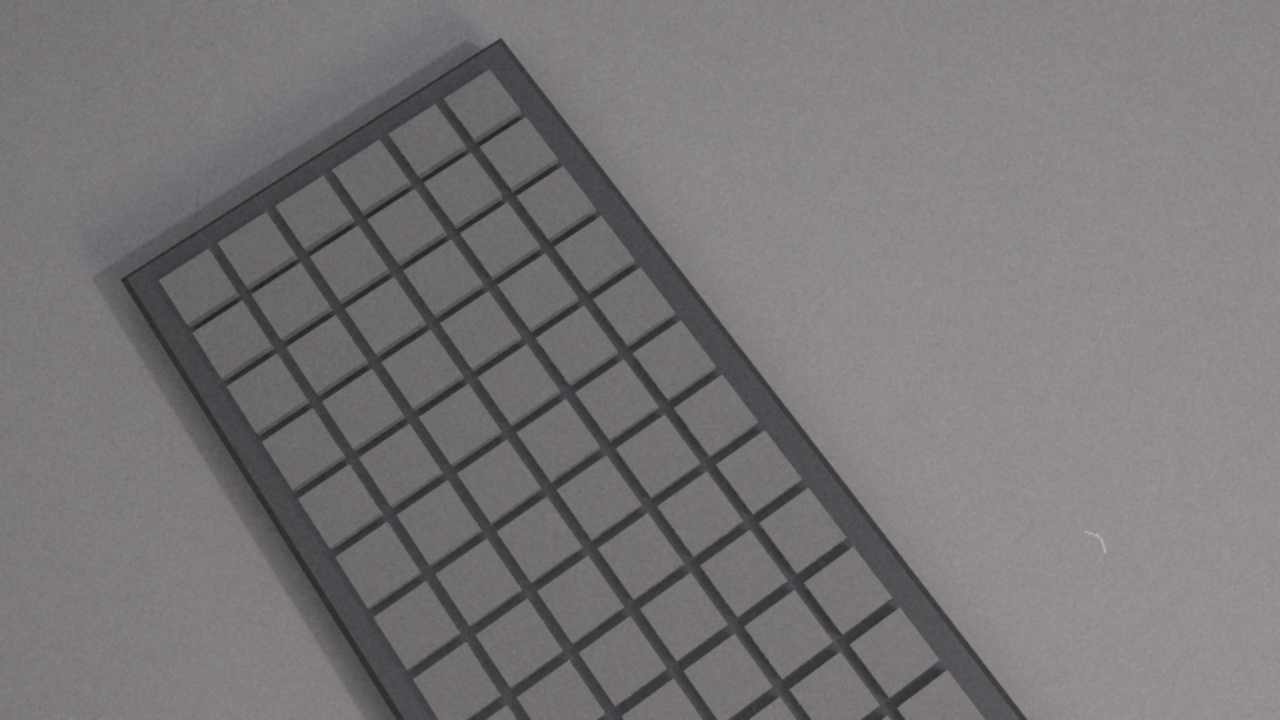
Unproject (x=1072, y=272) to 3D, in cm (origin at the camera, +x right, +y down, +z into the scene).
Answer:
(12.4, -2.5, 37.8)

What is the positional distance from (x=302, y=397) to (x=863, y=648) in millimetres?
162

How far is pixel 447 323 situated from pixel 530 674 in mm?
97

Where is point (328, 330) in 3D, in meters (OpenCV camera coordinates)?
(-0.085, -0.008, 0.363)

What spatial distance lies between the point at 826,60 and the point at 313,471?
0.193 meters

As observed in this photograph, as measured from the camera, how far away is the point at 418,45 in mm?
407

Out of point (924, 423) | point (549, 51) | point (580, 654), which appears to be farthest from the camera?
point (549, 51)

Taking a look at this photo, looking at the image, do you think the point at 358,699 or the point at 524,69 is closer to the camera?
the point at 358,699

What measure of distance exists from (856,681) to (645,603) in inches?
2.23

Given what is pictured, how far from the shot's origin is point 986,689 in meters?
0.332

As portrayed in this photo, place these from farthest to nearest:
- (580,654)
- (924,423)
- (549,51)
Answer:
(549,51) → (924,423) → (580,654)

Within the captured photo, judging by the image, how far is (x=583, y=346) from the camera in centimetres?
35.9

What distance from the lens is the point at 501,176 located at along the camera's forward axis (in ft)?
1.228

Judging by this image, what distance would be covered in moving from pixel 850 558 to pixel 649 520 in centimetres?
5.3

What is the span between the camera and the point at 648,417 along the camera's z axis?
355 millimetres

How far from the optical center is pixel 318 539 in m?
0.349

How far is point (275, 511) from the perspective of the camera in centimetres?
35.2

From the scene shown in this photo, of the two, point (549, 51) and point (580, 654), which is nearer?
point (580, 654)

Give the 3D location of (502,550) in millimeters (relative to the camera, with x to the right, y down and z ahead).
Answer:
(-36, 50, 346)

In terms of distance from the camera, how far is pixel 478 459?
0.351 metres

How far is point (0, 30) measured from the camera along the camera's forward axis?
0.413 m

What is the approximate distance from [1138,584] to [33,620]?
0.978 feet
